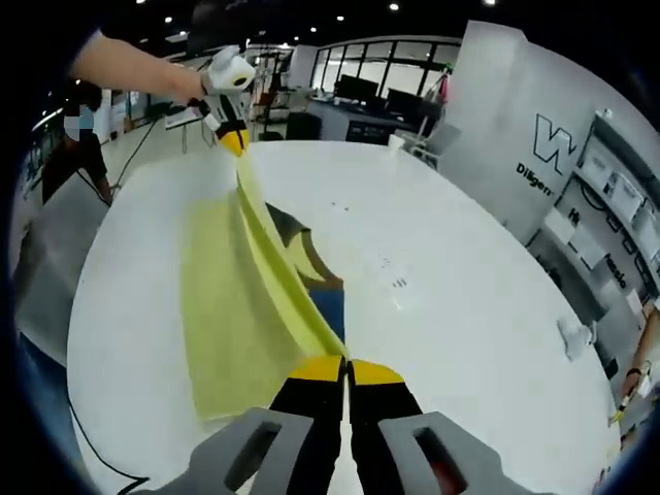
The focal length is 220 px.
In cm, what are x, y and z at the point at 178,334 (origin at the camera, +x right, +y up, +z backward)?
(-19.8, -9.3, -19.8)

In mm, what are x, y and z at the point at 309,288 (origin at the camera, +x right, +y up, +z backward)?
(-43, -40, -286)

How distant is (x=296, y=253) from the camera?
0.329 meters

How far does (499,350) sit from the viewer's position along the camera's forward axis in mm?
272

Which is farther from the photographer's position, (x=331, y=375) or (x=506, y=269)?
(x=506, y=269)

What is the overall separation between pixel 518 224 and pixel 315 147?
2206mm

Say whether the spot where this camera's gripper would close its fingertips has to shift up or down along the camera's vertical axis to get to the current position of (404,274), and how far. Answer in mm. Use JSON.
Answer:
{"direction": "up", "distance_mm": 27}

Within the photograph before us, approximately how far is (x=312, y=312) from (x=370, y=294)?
158 millimetres

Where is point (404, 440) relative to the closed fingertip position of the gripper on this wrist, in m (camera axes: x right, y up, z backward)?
(0.006, 0.004, 0.084)

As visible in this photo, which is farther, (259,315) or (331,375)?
(259,315)

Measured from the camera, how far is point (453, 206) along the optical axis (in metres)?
0.606

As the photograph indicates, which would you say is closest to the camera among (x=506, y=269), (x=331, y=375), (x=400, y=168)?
(x=331, y=375)

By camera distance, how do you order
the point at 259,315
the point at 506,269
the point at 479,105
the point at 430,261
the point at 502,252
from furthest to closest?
the point at 479,105
the point at 502,252
the point at 506,269
the point at 430,261
the point at 259,315

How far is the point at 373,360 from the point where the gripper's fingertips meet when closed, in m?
0.131

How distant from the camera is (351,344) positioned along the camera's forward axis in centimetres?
24.7

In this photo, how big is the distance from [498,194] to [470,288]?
2.209 meters

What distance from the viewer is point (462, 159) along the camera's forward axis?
2.010 meters

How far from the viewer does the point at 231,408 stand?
160 millimetres

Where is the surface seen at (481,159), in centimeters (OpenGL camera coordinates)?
(151.0, 107.5, -185.4)

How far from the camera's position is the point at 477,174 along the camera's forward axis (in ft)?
6.425

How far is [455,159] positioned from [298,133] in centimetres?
195.7

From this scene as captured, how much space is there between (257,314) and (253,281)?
0.052 metres

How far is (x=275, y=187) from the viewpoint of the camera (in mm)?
467

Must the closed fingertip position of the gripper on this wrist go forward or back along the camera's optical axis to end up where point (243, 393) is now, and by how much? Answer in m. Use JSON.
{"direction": "forward", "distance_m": 0.048}

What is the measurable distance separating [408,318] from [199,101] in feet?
1.571

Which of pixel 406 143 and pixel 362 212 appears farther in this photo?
pixel 406 143

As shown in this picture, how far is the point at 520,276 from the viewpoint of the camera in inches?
17.08
